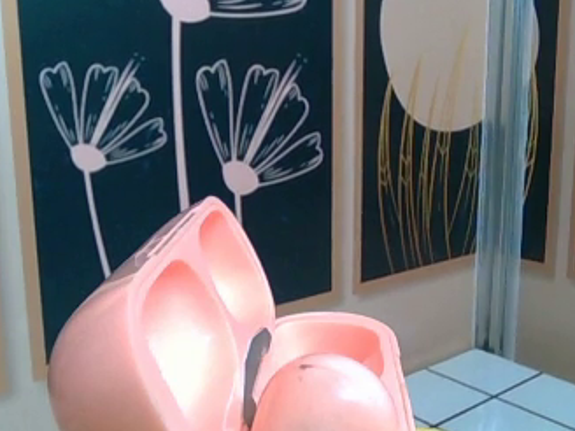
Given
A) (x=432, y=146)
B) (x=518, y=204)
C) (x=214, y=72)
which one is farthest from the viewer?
(x=518, y=204)

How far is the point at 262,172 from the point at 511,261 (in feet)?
1.301

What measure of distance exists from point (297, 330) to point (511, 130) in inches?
32.04

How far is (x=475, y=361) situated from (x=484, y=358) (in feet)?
0.058

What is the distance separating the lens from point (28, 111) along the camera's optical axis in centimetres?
52.8

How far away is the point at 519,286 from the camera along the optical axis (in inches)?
35.39

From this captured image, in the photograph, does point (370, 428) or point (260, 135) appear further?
point (260, 135)

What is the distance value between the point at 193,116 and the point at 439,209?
360 mm

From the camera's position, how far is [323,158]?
2.343 ft

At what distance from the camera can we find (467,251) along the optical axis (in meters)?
0.890

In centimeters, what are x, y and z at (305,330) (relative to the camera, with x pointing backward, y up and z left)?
(-10.4, -1.7, -0.3)

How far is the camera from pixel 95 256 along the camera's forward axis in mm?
578

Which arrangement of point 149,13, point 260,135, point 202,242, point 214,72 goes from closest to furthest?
point 202,242 → point 149,13 → point 214,72 → point 260,135

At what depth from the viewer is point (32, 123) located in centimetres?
53.1

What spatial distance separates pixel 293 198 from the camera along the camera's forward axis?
699 mm

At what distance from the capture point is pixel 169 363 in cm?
7.1

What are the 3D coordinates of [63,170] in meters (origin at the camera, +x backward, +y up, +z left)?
(-0.551, 0.035, 0.175)

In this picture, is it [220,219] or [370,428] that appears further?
[220,219]

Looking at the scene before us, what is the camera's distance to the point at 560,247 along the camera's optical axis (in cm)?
84.6

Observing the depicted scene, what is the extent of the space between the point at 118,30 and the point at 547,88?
52.7 centimetres

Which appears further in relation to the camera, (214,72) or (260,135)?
(260,135)

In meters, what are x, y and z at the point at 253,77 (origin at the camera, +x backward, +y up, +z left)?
(-0.647, 0.128, 0.031)

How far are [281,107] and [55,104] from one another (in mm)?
219
